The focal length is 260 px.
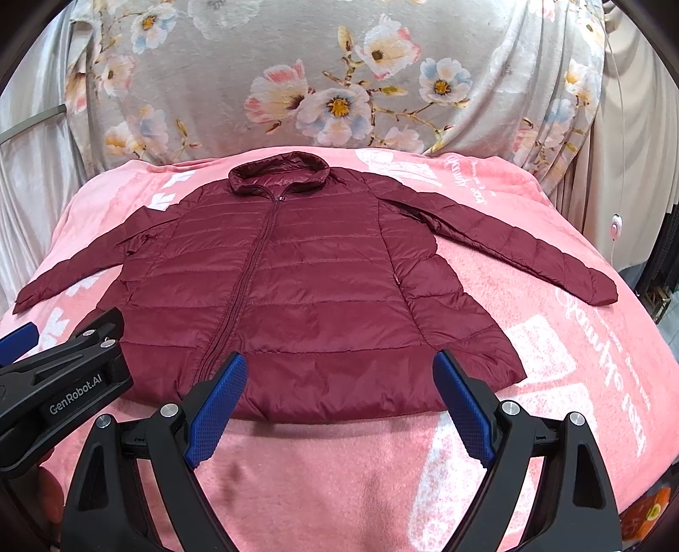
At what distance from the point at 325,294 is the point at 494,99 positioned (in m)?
0.769

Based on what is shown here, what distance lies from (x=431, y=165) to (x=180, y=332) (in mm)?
753

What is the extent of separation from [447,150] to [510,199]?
25.8 centimetres

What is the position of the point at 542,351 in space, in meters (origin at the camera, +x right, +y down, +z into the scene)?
(0.250, 0.084, 0.250)

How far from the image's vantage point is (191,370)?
20.0cm

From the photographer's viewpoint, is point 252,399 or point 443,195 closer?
point 252,399

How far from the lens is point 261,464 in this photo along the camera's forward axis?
0.175 m

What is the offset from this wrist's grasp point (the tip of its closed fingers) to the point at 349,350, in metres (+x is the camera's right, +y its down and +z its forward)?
(0.006, 0.023, 0.103)

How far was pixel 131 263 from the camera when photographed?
34.7cm

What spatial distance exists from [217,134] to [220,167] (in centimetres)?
10.9

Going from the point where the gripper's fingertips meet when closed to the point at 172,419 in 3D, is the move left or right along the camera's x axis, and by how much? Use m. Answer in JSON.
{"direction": "left", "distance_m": 0.055}

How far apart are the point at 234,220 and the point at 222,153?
0.435m

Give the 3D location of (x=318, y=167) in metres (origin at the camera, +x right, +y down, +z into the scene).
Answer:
(-0.050, -0.259, 0.547)

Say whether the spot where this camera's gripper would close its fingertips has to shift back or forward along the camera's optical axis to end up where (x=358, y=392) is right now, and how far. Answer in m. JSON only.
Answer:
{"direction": "forward", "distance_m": 0.070}

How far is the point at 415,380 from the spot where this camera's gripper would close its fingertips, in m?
0.108

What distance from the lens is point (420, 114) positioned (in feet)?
2.061

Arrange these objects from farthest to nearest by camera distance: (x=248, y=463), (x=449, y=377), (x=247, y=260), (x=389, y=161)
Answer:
(x=389, y=161)
(x=247, y=260)
(x=248, y=463)
(x=449, y=377)

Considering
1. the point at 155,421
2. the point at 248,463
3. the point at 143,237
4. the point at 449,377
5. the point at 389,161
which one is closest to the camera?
the point at 155,421

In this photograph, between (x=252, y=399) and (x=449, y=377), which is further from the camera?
(x=252, y=399)

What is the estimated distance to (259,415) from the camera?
0.189m

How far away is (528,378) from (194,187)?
79.4cm

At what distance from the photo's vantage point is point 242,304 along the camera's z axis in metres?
0.274

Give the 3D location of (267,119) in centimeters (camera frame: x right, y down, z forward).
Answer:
(-20.6, -46.2, 61.4)

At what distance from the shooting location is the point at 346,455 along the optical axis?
18.5 centimetres

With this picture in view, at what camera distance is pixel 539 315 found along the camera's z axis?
29.3cm

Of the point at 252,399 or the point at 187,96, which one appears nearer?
the point at 252,399

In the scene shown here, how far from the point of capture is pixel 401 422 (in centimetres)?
20.7
